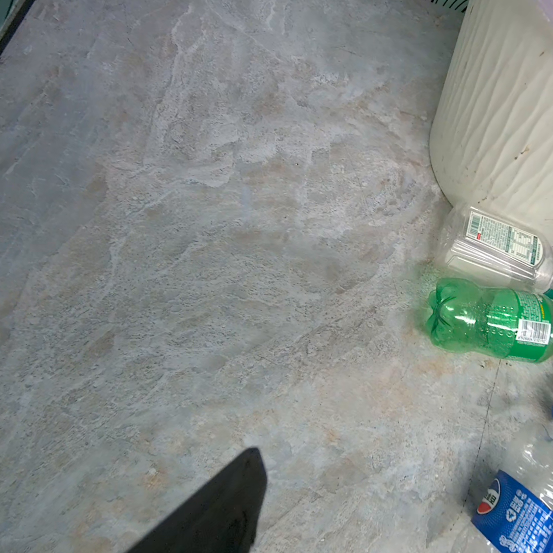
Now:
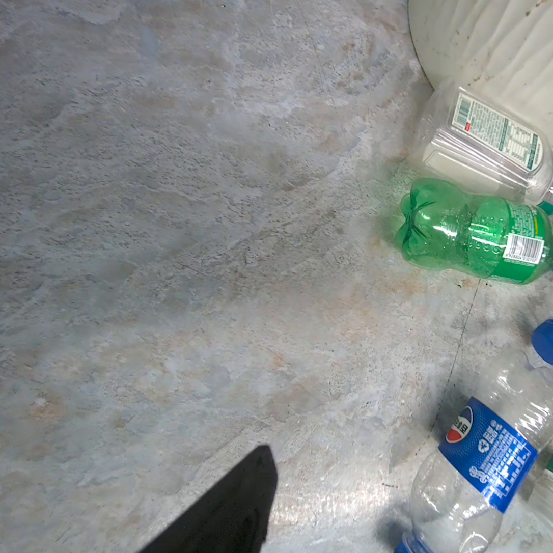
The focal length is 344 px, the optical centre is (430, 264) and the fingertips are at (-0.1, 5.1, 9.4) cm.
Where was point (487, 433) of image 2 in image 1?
[513, 502]
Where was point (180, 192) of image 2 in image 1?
[261, 300]
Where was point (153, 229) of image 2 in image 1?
[241, 330]
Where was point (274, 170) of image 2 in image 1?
[330, 278]
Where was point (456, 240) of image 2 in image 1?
[475, 326]
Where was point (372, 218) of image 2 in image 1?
[406, 311]
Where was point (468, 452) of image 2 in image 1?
[497, 522]
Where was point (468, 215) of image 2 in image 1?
[483, 306]
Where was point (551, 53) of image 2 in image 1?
[538, 181]
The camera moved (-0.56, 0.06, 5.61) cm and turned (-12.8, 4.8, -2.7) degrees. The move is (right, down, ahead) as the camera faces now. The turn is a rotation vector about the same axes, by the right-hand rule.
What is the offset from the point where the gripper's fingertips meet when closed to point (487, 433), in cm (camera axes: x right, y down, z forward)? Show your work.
In image 1: (513, 502)
Lens distortion: small, but non-square pixels can throw off triangulation
Depth by eye ≈ 22.3 cm
Right of the camera ≈ 3.7 cm
Down from the camera ≈ 10.2 cm
Offset = (right, down, depth) - fingertips = (3.7, 10.2, 22.3) - (-0.1, 5.1, 9.4) = (3.8, 5.1, 12.9) cm
If I closed now, would that point be between the fingertips? no
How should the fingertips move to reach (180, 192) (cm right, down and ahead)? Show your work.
In image 1: (261, 300)
Lens distortion: small
Without the rotation = (261, 300) rotated by (12.8, -4.8, 2.7) degrees = (223, 214)
Parallax in x = 223 - 180 = 43 px
Pixels from centre = 223 - 430 = -207 px
Depth = (focal length · move right - pixels from centre · move ahead) / parallax = (344 · (-0.56) - (-207) · 5.61) / 43 = (-192.64 - (-1161.27)) / 43 = 968.63 / 43 = 22.5 cm
Right of the camera ≈ -16.4 cm
Down from the camera ≈ -4.5 cm
Offset = (right, down, depth) - fingertips = (-16.4, -4.5, 22.5) - (-0.1, 5.1, 9.4) = (-16.3, -9.6, 13.1) cm
If I closed now, would that point be between the fingertips? no
